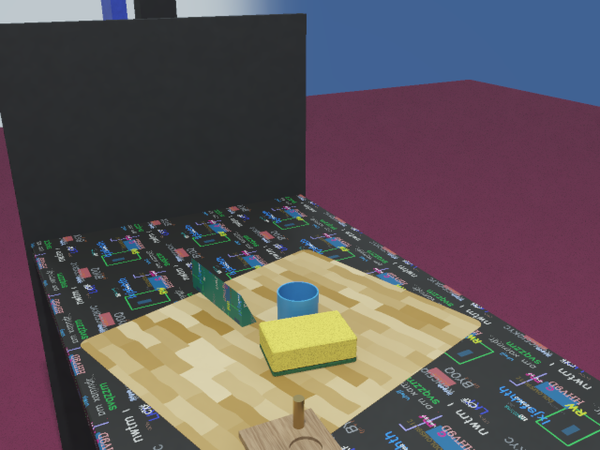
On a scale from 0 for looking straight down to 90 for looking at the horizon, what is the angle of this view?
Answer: 68 deg
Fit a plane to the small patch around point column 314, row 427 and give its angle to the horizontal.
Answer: 0 deg
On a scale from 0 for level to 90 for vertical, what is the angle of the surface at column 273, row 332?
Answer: 0 deg
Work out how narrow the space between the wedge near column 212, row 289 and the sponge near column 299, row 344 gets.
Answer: 5.5 centimetres
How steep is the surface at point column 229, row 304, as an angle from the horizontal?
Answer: 90 deg
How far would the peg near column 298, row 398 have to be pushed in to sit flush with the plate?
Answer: 3.6 centimetres
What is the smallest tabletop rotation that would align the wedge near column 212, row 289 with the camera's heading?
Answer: 36 deg
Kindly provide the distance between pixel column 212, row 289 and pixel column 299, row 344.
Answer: 21.5 centimetres
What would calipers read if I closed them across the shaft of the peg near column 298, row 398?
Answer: 1.3 centimetres
